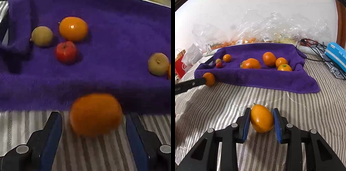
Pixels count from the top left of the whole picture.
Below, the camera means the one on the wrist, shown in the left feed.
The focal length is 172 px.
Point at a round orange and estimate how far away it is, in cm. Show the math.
Location: (95, 114)
Edge pixels: (69, 122), (121, 107)
Apparent span = sqrt((121 - 69)**2 + (122 - 107)**2) = 54 px
Actual span ~ 4.1 cm
Distance = focal length * actual span / apparent span = 172 * 4.1 / 54 = 13.1 cm
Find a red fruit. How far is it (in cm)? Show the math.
Location: (66, 52)
Edge pixels: (61, 42), (72, 63)
Apparent span = sqrt((72 - 61)**2 + (63 - 42)**2) = 24 px
Actual span ~ 2.5 cm
Distance = focal length * actual span / apparent span = 172 * 2.5 / 24 = 17.9 cm
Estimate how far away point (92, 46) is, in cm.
22.0
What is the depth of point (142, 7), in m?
0.307
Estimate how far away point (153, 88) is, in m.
0.150
